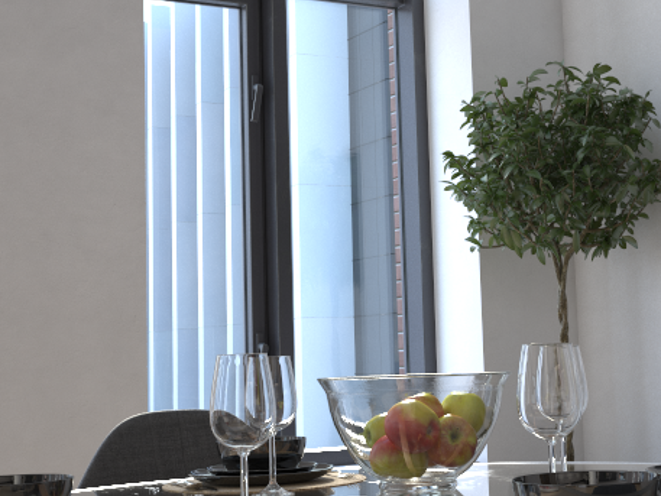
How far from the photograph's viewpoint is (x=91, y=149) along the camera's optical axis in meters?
4.21

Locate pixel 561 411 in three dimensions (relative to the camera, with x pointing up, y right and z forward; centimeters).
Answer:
(-20, 29, 158)

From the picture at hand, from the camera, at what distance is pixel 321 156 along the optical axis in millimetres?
5104

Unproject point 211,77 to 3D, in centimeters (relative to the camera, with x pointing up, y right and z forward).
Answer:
(65, -45, 493)

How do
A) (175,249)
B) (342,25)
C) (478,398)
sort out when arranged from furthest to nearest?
(342,25), (175,249), (478,398)

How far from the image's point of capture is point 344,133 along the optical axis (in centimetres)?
516

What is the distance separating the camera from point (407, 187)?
5227 mm

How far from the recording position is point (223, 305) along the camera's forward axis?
486cm

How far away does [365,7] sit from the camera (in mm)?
5258

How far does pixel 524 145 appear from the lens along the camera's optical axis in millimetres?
4281

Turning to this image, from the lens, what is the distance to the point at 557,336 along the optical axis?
4965mm

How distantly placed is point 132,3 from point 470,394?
9.54 feet

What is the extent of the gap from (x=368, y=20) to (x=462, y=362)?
1455 mm

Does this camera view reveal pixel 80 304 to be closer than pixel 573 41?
Yes

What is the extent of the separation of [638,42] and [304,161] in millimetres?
1371

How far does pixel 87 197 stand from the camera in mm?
4191

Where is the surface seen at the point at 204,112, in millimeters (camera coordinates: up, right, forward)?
(517, -475, 4903)

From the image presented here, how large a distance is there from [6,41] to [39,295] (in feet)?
2.66

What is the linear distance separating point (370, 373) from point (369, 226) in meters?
0.59

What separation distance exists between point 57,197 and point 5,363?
544mm

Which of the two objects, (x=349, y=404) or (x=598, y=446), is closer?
(x=349, y=404)

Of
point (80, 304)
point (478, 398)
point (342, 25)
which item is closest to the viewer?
point (478, 398)

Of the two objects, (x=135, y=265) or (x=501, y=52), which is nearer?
(x=135, y=265)
